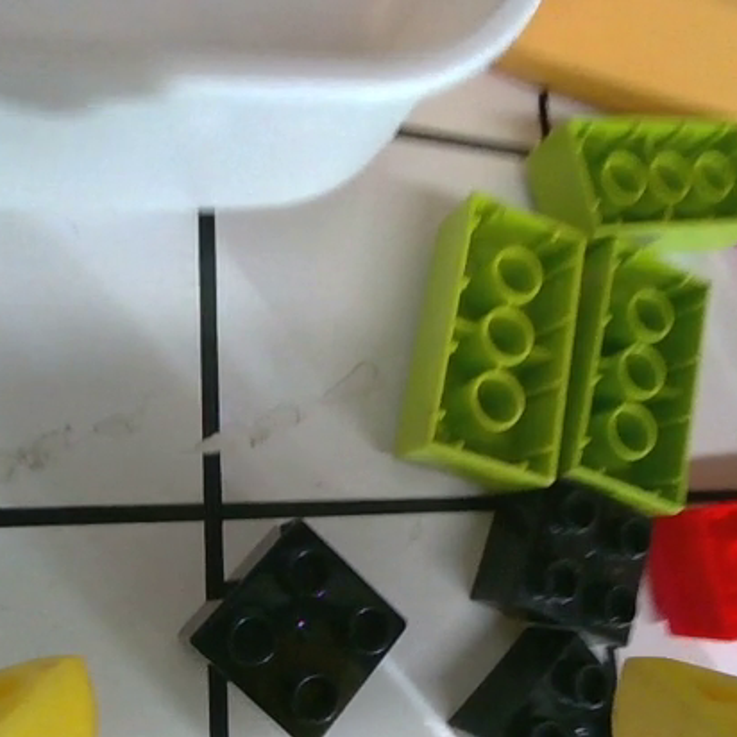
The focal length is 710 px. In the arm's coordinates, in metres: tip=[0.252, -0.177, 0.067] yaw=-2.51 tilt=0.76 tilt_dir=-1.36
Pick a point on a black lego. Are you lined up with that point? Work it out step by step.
Black lego: pixel (301, 630)
Going straight down, the gripper lands at: (274, 664)
Gap right in the image ≈ 0.006 m
Gap up in the image ≈ 0.006 m
Image right, in the arm's axes = (cos(yaw), sin(yaw)) = (cos(-2.51), sin(-2.51)) = (-0.807, -0.590)
Image up, in the arm's axes = (-sin(yaw), cos(yaw)) = (0.590, -0.807)
Move = gap right * image right + gap up * image up = 0.006 * (-0.807, -0.590) + 0.006 * (0.590, -0.807) = (-0.001, -0.008) m
Target = tip + move = (0.252, -0.177) + (-0.001, -0.008) = (0.251, -0.185) m
Length of the move = sqrt((-0.001)^2 + (-0.008)^2) = 0.008 m
Lined up (within 0.02 m)? 0.008 < 0.02, so yes
